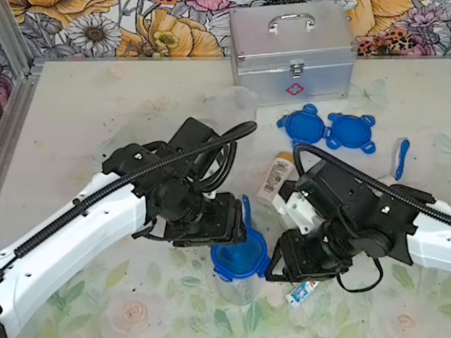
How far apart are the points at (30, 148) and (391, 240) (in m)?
0.803
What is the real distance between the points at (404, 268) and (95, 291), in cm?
54.6
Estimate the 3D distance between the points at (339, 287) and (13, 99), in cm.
86.5
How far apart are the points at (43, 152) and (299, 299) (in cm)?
60.2
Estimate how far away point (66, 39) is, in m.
1.236
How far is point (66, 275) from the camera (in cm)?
49.0
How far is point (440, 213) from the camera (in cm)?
54.7
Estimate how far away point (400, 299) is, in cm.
87.7
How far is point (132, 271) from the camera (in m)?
0.905
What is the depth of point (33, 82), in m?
1.223
